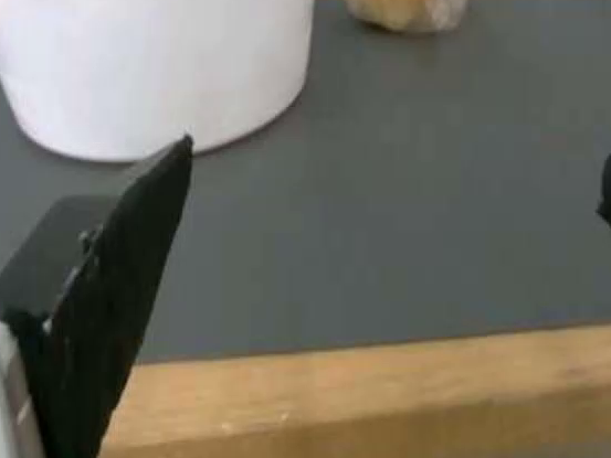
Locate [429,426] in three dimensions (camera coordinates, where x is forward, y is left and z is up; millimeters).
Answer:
(197, -45, -54)

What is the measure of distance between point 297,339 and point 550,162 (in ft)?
0.563

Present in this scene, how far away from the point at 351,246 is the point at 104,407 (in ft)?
0.534

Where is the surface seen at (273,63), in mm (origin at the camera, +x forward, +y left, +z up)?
(313, 18, 73)

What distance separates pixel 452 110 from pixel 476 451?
0.603 ft

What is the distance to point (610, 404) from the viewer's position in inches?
7.78

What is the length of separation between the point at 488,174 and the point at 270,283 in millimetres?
131

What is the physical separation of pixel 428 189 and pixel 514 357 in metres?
0.094

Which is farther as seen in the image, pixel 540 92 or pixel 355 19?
pixel 355 19

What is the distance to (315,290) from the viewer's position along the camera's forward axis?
232 mm

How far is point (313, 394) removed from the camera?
0.651ft

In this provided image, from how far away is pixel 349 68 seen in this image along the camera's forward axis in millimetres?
394

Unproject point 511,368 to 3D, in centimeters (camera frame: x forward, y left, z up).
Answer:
(20.1, -7.8, -4.0)

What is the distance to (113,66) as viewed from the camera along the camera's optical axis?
0.276m

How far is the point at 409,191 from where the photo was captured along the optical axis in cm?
27.9

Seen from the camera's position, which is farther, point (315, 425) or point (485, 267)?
point (485, 267)

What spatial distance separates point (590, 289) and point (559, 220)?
0.135 feet

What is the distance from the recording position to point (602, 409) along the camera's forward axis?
0.651 feet

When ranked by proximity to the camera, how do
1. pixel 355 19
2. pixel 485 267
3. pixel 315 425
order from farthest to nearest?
pixel 355 19, pixel 485 267, pixel 315 425

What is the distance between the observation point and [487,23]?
0.456 metres

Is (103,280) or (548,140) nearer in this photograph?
(103,280)

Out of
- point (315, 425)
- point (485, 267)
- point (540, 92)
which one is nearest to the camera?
point (315, 425)

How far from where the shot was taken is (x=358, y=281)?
235 millimetres
